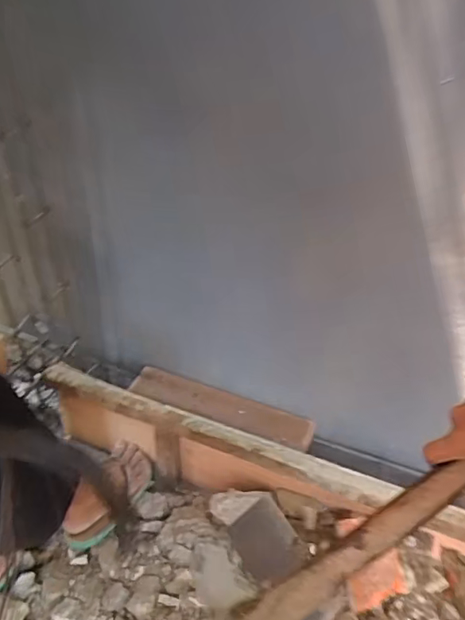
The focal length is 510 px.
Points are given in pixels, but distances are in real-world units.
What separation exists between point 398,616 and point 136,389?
0.686 meters

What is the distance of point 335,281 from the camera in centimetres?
83.8

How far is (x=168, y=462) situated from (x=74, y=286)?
1.492 ft

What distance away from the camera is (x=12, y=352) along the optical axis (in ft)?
4.275

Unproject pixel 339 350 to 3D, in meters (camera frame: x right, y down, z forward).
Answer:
(0.195, 0.075, 0.937)

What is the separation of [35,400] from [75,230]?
575 mm

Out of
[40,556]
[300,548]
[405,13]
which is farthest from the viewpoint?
[40,556]

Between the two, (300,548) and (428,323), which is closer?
(300,548)

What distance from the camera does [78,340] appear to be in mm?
1268

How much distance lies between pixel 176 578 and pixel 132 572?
3.77 inches

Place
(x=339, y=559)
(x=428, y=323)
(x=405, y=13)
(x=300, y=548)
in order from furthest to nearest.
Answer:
(x=428, y=323) > (x=300, y=548) > (x=405, y=13) > (x=339, y=559)

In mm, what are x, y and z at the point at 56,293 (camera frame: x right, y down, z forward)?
(-406, -38, 1185)

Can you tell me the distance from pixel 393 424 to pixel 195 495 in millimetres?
500

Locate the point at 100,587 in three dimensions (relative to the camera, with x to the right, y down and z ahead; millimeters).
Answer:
(-259, 545, 1005)

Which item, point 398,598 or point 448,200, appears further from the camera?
point 398,598

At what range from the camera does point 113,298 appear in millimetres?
1149

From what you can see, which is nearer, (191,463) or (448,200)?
(448,200)

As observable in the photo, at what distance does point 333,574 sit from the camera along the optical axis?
0.512 m

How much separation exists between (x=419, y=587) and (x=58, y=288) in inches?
37.69

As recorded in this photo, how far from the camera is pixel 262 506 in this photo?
31.04 inches

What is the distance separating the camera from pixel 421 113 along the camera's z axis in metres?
0.616

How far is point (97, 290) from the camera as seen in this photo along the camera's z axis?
1.157m

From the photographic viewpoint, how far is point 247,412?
1143 mm
